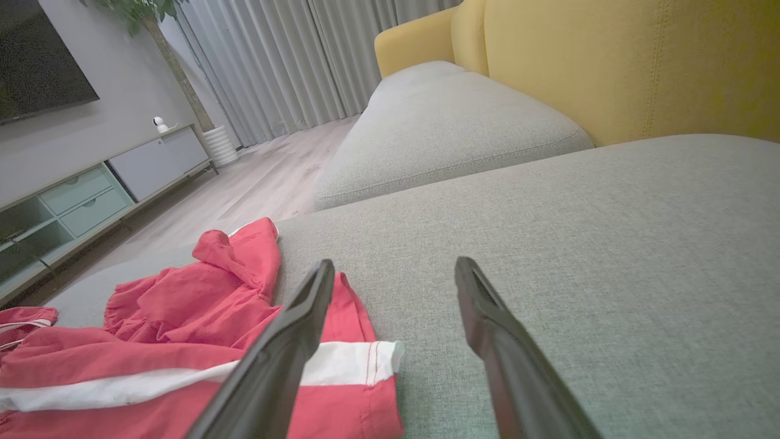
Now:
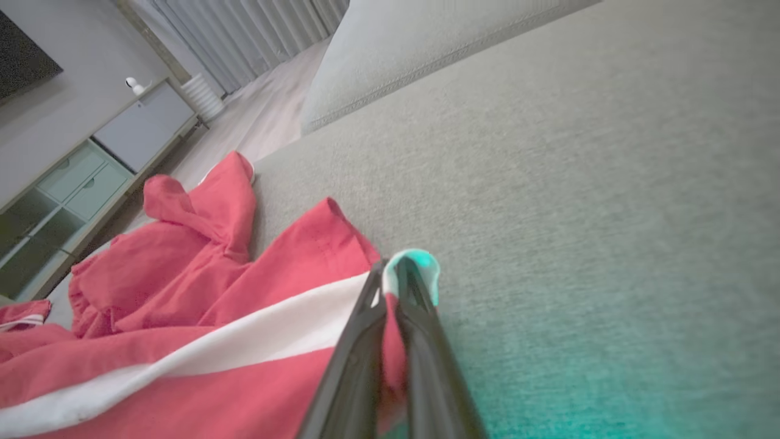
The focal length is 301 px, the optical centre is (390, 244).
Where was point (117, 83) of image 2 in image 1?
[144, 120]
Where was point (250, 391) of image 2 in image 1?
hidden
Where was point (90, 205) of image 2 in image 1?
[83, 223]
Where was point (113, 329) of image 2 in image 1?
[158, 338]
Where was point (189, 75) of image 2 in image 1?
[212, 125]
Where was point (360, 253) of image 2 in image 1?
[355, 314]
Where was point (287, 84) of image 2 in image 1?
[301, 150]
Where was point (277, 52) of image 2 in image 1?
[297, 122]
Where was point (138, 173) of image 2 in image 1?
[139, 202]
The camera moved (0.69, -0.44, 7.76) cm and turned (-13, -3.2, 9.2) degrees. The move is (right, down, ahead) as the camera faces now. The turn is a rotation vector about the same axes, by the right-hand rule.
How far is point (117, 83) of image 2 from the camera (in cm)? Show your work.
In image 1: (144, 120)
Lens distortion: too large to triangulate
Depth by eye ~ 226.5 cm
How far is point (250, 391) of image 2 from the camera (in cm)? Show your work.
In image 1: hidden, so can't triangulate
Depth by eye ~ 10.9 cm
